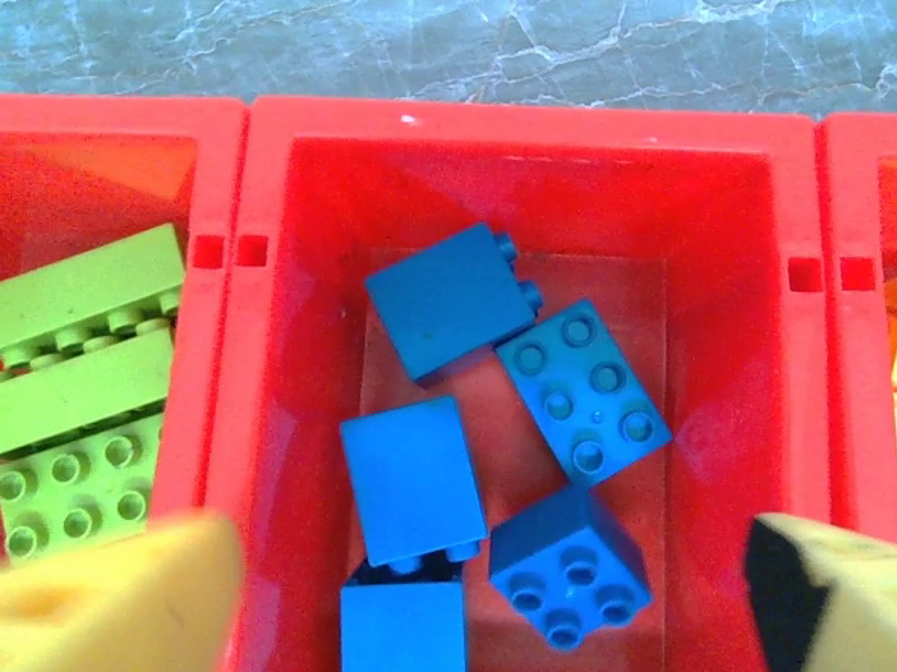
**So, is the blue block at [566, 564] currently left of my fingers?
1: No
2: Yes**
1

**Which way in the frame, right or left, does the blue lego brick at [599, 423] need to be nudged to align with the gripper?
1: left
2: right**
1

**To reach the blue block at [566, 564], which vertical direction in the picture must the blue lego brick at [599, 423] travel?
1: up
2: down**
2

